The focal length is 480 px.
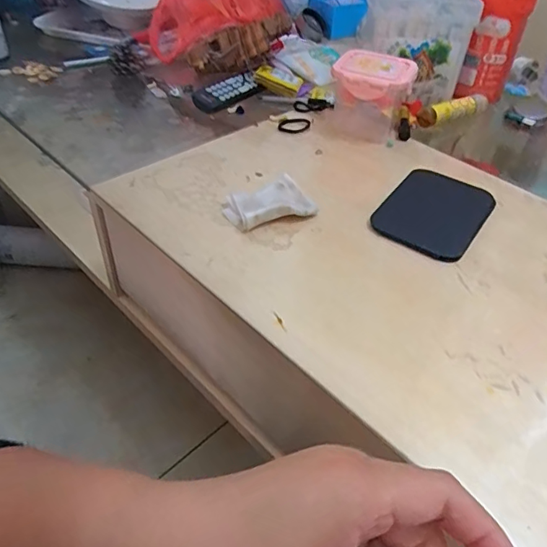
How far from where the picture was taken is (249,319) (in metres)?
0.45

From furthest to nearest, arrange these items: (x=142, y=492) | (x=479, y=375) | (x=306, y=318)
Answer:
(x=306, y=318) > (x=479, y=375) > (x=142, y=492)

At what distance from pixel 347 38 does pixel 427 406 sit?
2.944 feet

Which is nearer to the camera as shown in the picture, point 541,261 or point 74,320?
point 541,261

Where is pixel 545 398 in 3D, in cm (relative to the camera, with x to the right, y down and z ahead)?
(22.2, 10.1, 39.0)

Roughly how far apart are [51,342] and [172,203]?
65.4 cm

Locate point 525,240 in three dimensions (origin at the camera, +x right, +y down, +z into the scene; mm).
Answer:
(289, -38, 542)

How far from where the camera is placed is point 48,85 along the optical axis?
0.83 m

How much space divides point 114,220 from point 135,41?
0.48 m

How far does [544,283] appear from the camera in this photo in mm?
495

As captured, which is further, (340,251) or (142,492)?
(340,251)

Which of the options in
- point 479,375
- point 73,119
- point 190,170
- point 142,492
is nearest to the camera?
point 142,492

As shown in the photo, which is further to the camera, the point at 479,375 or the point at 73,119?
the point at 73,119

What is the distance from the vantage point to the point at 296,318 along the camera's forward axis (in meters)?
0.45

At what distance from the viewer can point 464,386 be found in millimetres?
398

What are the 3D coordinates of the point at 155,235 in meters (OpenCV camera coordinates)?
(-0.130, -0.044, 0.542)

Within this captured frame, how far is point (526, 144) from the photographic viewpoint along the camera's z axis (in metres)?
0.90

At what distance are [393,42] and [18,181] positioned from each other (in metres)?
0.73

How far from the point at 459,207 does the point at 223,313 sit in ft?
1.05

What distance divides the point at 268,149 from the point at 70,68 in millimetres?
448

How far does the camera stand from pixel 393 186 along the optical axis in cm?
61.6

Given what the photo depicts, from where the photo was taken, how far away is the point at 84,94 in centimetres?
81.8

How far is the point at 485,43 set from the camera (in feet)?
2.51
